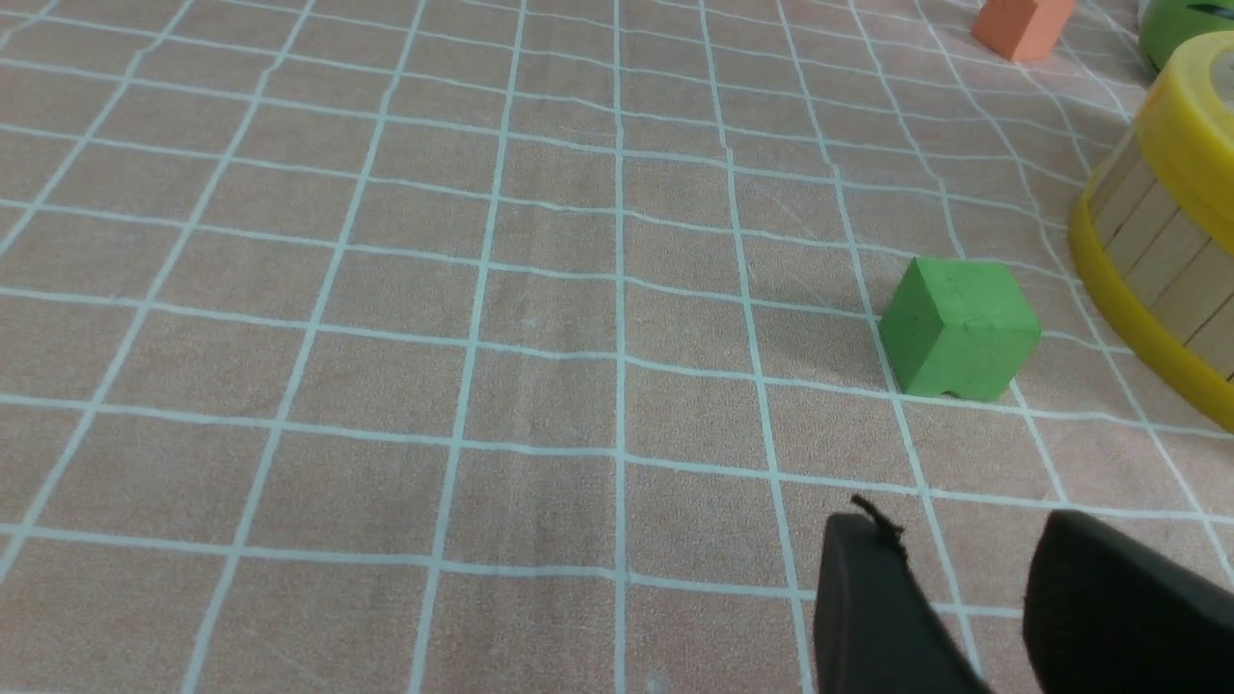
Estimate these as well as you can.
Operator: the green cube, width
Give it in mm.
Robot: 52
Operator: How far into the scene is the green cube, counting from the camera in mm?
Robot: 262
